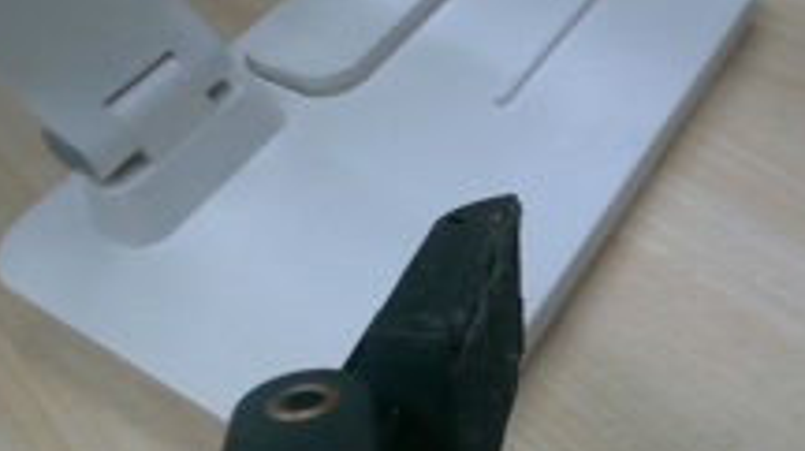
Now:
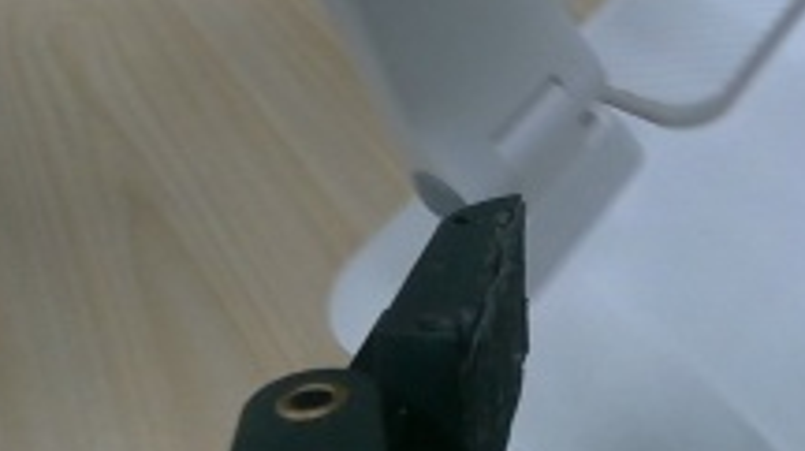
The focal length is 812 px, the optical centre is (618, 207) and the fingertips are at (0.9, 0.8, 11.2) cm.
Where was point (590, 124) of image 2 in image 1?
[221, 92]
